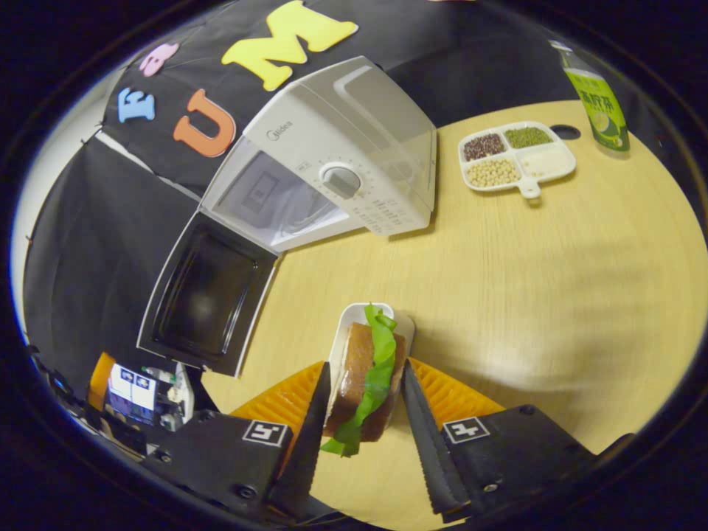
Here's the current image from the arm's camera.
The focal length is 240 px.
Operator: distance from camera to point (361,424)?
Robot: That's 0.103 m.
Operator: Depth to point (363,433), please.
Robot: 0.106 m from the camera.
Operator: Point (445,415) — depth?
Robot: Estimated at 0.075 m.
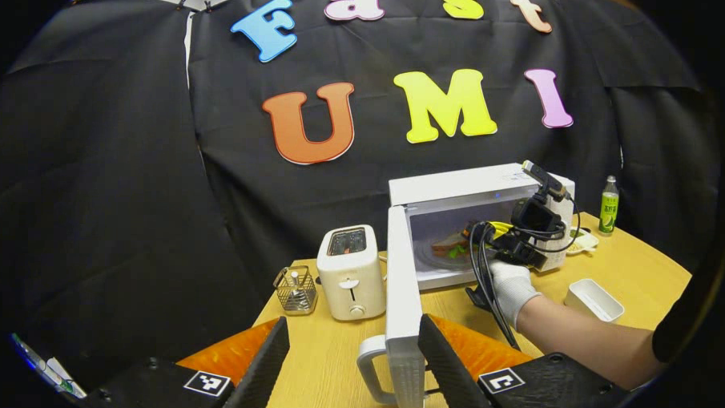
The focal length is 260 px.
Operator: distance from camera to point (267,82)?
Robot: That's 0.752 m.
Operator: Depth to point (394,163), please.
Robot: 0.840 m from the camera.
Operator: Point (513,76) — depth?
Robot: Estimated at 0.763 m.
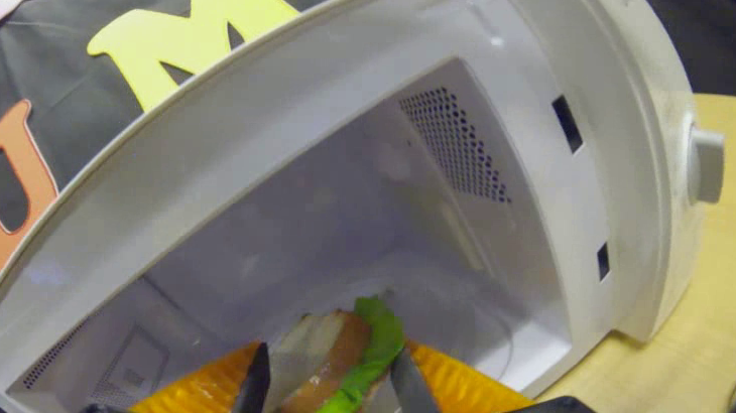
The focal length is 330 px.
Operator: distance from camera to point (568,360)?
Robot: That's 0.153 m.
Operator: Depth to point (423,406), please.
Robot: 0.083 m from the camera.
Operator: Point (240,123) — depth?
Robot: Estimated at 0.066 m.
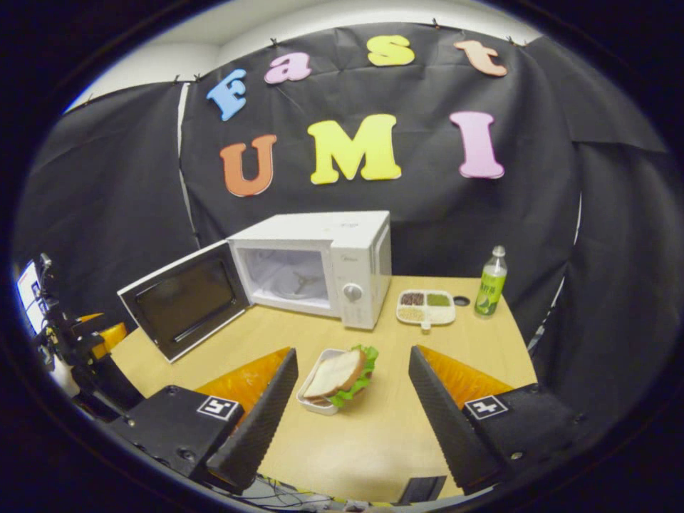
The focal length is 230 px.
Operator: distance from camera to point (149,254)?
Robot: That's 0.805 m.
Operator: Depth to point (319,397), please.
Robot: 0.282 m from the camera.
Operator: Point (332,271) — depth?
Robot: Estimated at 0.511 m.
